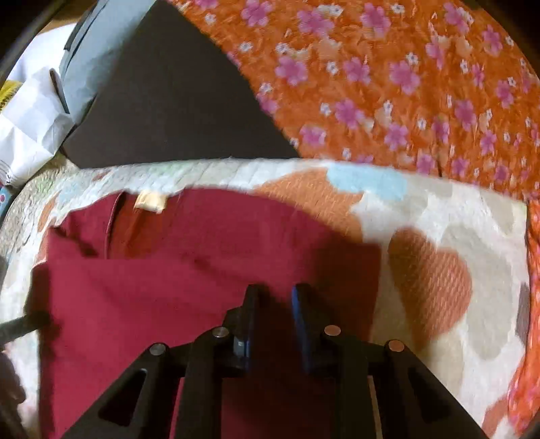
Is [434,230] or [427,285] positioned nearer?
[427,285]

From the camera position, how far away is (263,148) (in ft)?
0.78

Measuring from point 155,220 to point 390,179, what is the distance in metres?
0.24

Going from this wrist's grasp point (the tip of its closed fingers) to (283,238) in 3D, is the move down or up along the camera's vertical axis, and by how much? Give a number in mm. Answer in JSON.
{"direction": "up", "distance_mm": 37}

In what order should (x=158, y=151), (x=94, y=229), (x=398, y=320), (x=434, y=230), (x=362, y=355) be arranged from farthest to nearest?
(x=158, y=151) → (x=94, y=229) → (x=434, y=230) → (x=398, y=320) → (x=362, y=355)

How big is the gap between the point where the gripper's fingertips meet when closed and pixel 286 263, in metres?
0.02

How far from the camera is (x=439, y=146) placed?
0.16m

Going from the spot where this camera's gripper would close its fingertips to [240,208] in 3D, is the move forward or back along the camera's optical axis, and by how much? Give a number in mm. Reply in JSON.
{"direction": "forward", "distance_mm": 33}

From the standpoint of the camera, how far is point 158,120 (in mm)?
225

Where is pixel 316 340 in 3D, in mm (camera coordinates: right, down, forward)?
(18, 40, 75)

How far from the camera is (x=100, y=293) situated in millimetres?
127

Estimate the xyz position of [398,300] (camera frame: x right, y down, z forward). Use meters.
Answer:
(0.087, 0.042, 0.120)

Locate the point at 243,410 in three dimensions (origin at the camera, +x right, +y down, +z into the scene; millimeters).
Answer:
(-15, 93, 84)

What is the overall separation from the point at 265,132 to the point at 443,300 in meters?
0.24

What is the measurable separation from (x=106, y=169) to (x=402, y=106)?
0.48 m

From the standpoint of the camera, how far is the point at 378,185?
183mm

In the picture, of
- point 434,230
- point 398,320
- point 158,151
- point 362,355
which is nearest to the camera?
point 362,355

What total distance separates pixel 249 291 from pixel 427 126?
0.771ft

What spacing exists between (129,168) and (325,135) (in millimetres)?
308

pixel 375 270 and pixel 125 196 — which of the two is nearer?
pixel 375 270

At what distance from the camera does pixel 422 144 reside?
17.1 centimetres

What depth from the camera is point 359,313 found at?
115 mm

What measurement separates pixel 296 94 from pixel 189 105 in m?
0.13

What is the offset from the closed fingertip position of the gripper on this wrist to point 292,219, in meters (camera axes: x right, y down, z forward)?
(0.013, -0.051, 0.018)

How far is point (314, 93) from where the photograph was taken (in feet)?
0.55

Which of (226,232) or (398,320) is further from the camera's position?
(226,232)

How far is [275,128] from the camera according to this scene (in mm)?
215
